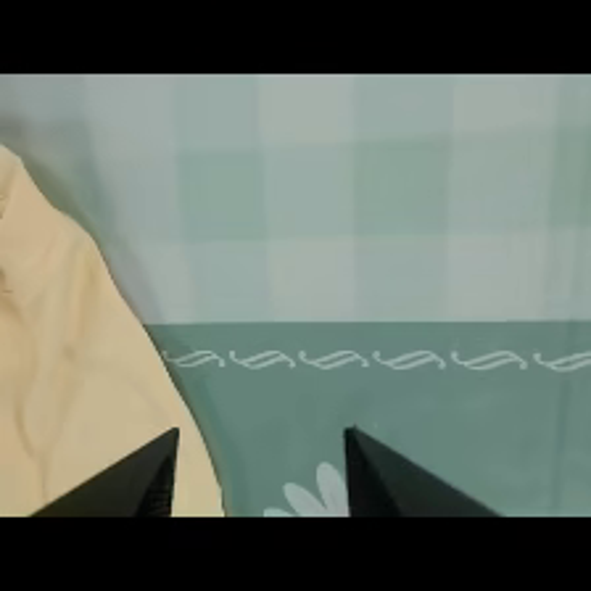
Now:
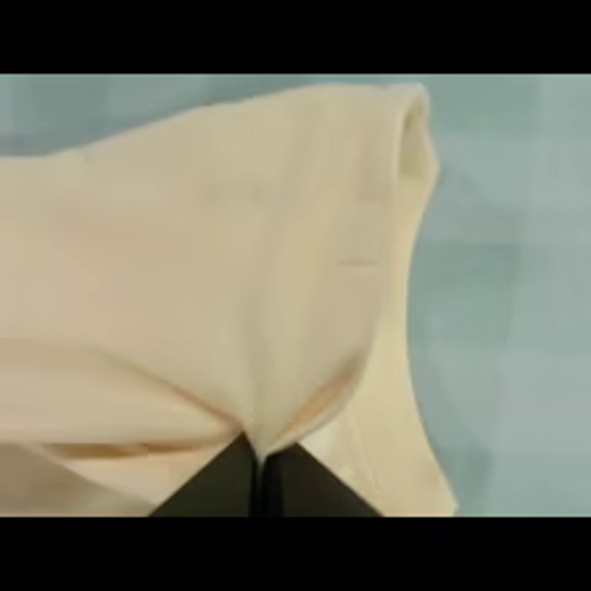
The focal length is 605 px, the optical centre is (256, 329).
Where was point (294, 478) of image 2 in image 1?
on the gripper
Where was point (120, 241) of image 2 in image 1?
out of view
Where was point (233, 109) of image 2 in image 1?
out of view
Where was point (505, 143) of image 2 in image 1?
out of view
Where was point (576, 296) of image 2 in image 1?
out of view
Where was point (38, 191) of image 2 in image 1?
out of view
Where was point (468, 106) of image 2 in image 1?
out of view
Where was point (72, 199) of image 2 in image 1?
out of view
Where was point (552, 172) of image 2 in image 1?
out of view
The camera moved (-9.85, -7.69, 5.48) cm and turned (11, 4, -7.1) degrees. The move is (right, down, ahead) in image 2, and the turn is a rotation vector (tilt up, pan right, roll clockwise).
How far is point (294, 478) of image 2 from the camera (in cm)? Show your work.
In image 1: it moves with the camera, so can't triangulate
Depth ~ 15.3 cm
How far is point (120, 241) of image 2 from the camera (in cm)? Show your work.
In image 1: out of view, so can't triangulate
Depth ~ 22.4 cm
